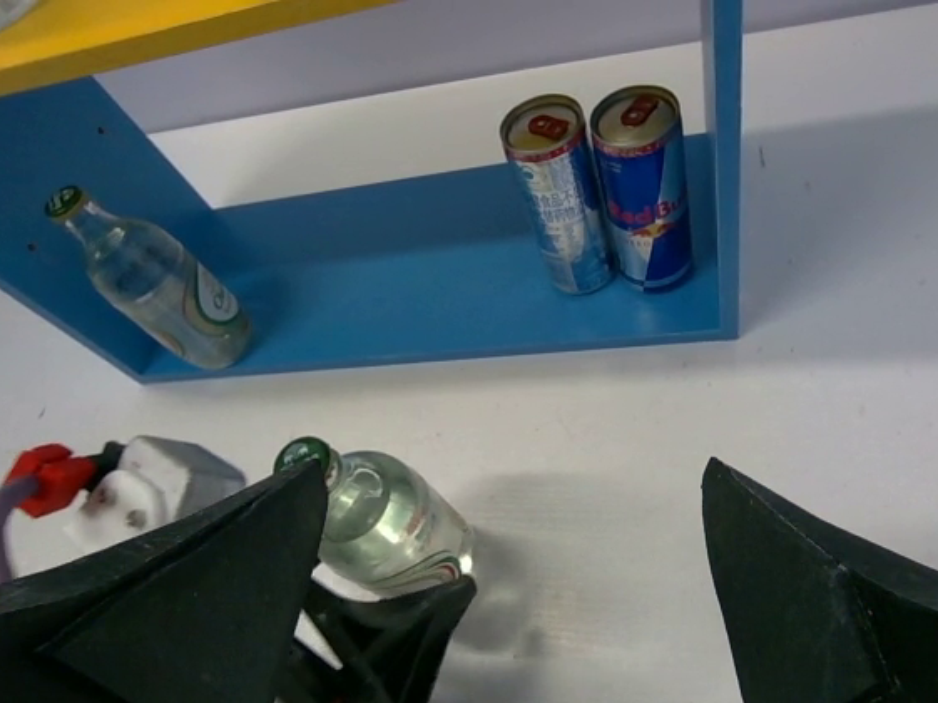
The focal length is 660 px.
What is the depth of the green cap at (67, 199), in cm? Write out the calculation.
Real span ≈ 2.6 cm
Opposite edges: (50, 217), (79, 188)
Apparent span = √((79 - 50)² + (217 - 188)²) = 41 px
Distance from the camera = focal length × real span / apparent span = 660 × 2.6 / 41 = 41.9 cm
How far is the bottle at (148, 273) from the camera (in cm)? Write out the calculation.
Real span ≈ 6.5 cm
Opposite edges: (119, 310), (175, 240)
Apparent span = √((175 - 119)² + (310 - 240)²) = 90 px
Distance from the camera = focal length × real span / apparent span = 660 × 6.5 / 90 = 47.7 cm
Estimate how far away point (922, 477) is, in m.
0.38
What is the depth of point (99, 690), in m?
0.07
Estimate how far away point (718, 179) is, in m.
0.33
